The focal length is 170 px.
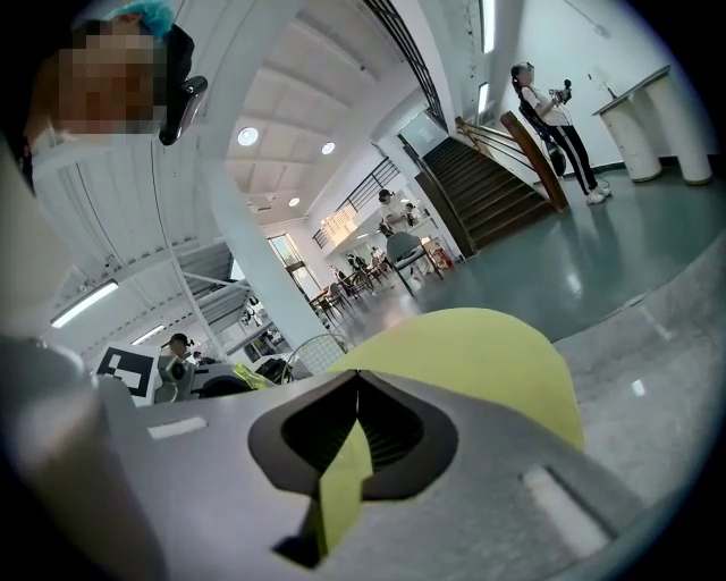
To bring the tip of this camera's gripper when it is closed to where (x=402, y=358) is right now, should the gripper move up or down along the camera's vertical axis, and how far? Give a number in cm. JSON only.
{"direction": "down", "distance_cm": 11.5}

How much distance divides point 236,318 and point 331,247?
5.560m

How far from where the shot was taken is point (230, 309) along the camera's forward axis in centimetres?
176.5

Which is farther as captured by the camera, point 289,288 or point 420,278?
point 420,278

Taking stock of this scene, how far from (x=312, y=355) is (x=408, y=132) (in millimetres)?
7726

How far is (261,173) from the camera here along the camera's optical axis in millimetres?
5166

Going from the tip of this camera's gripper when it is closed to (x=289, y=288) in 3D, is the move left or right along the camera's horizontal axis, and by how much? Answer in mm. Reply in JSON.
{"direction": "left", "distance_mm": 529}

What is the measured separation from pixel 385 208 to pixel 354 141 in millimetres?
5206

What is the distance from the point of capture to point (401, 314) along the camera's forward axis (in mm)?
1919

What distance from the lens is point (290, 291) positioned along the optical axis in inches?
50.15

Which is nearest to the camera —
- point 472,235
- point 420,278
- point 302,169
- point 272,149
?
point 472,235

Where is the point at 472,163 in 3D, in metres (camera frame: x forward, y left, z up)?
(2.734, -2.337, 2.539)

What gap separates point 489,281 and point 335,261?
20.921ft

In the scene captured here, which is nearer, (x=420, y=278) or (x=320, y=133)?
(x=420, y=278)

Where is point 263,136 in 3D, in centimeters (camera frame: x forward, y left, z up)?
(394.1, 298.5, 469.0)

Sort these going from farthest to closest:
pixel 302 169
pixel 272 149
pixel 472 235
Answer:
1. pixel 302 169
2. pixel 272 149
3. pixel 472 235

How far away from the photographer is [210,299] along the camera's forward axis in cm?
112.1

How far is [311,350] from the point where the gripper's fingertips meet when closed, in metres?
1.282

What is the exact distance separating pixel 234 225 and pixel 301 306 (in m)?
0.852

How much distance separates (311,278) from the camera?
7113 mm

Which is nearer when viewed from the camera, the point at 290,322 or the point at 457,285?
the point at 290,322

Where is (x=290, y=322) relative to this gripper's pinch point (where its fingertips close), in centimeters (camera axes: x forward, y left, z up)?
(112.2, 50.6, -21.8)

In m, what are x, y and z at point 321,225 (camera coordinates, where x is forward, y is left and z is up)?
(7.501, 1.718, 2.800)

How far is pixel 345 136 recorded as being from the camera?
5432 mm

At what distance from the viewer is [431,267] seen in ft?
8.276

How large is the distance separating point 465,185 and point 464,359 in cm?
362.3

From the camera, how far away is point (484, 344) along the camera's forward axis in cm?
25.5
